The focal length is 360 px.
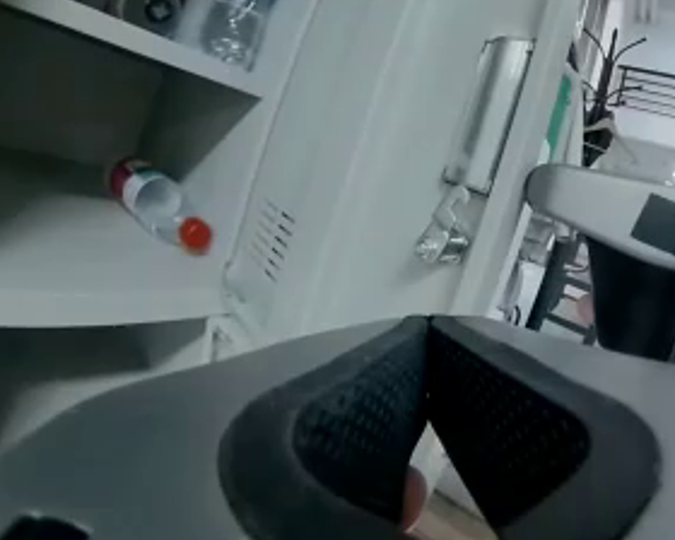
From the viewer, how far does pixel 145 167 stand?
45.7 centimetres

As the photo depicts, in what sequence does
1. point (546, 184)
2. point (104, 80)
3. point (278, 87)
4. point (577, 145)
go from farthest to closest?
point (577, 145), point (104, 80), point (278, 87), point (546, 184)

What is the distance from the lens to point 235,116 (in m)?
0.39

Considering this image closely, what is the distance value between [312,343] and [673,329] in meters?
0.17

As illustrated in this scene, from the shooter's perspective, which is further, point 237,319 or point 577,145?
point 577,145

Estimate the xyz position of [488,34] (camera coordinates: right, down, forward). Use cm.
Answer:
(8.7, -13.7, 17.1)

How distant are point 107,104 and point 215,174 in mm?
307

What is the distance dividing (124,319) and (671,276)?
38.8 centimetres

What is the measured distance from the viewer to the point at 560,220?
132mm

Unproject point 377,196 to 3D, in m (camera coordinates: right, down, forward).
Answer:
(0.026, -0.049, 0.243)

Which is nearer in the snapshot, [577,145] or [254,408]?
[254,408]

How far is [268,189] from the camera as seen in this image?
1.151 feet

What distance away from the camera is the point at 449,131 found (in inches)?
7.78

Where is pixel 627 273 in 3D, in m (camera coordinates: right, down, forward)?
(0.137, 0.012, 0.146)

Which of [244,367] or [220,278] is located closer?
[244,367]

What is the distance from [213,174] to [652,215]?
423 millimetres

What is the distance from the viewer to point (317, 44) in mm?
290

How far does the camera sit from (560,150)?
1075 mm

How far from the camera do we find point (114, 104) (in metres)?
0.54

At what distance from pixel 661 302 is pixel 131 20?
1.829 ft

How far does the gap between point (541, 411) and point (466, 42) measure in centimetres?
20.7

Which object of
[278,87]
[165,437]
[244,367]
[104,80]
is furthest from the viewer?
[104,80]

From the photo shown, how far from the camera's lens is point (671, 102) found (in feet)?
12.57
